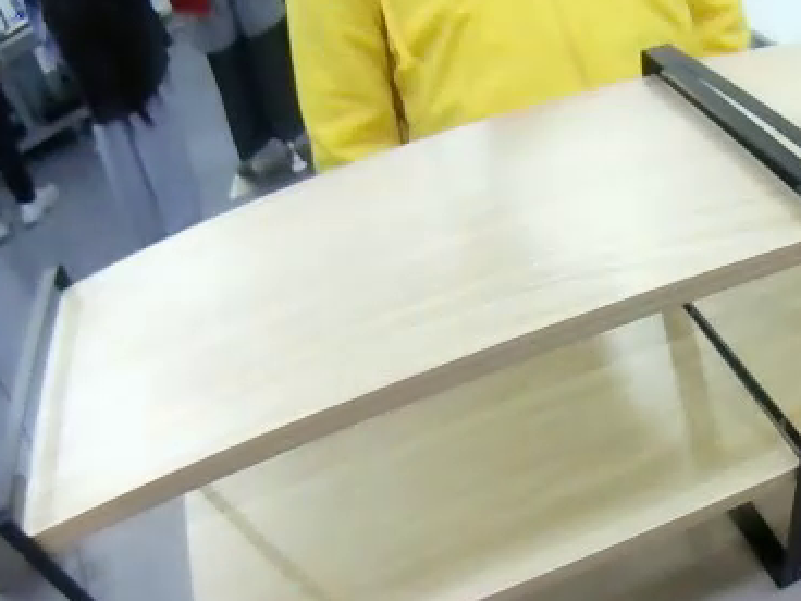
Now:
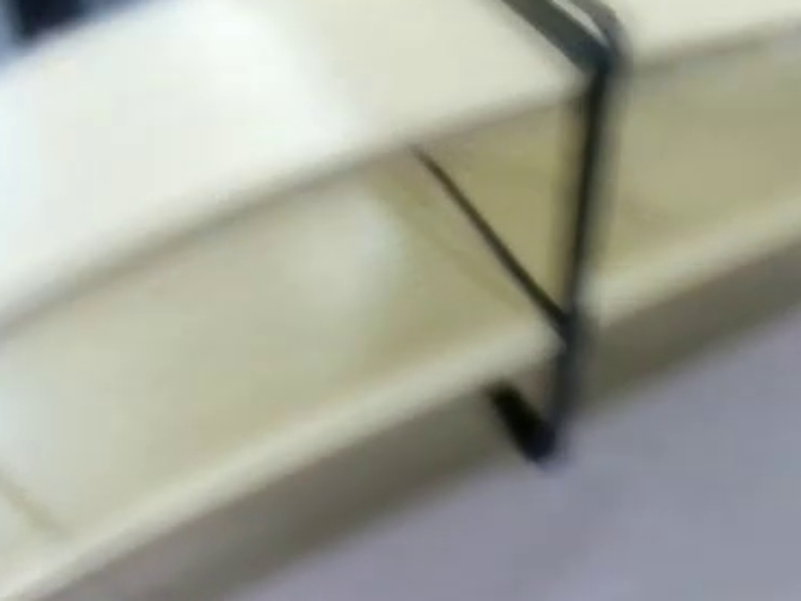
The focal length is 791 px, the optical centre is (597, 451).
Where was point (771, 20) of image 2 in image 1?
out of view
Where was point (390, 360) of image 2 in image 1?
[653, 480]
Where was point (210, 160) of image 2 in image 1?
[516, 299]
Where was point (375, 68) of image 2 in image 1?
[653, 222]
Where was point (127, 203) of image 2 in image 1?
[443, 332]
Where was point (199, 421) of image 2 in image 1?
[474, 526]
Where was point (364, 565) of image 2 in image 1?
out of view
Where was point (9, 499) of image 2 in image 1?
[285, 582]
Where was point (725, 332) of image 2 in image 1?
out of view
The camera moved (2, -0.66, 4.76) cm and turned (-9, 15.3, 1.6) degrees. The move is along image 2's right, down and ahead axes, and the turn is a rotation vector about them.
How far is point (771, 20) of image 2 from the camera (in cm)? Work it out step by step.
In image 1: out of view, so can't triangulate
Depth by eye ≈ 34.0 cm
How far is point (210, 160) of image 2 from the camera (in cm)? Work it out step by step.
In image 1: (516, 299)
Lens distortion: too large to triangulate
Depth by eye ≈ 25.9 cm
